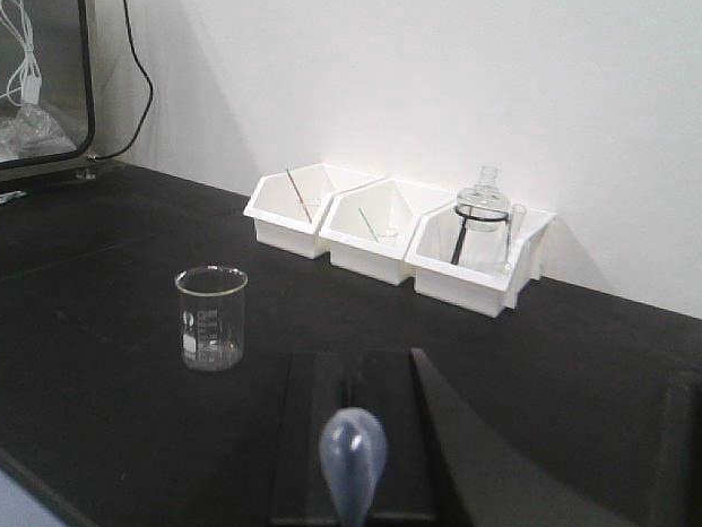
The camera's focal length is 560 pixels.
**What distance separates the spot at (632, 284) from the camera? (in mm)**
~898 mm

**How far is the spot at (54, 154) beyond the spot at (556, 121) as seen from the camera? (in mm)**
~340 mm

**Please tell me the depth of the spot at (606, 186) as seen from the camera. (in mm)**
~877 mm

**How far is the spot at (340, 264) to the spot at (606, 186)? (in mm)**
~439 mm

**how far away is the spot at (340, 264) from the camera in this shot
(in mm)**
~937 mm

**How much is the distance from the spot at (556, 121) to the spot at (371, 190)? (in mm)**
~327 mm

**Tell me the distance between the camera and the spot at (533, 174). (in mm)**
~933 mm

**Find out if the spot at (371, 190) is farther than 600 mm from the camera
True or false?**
true

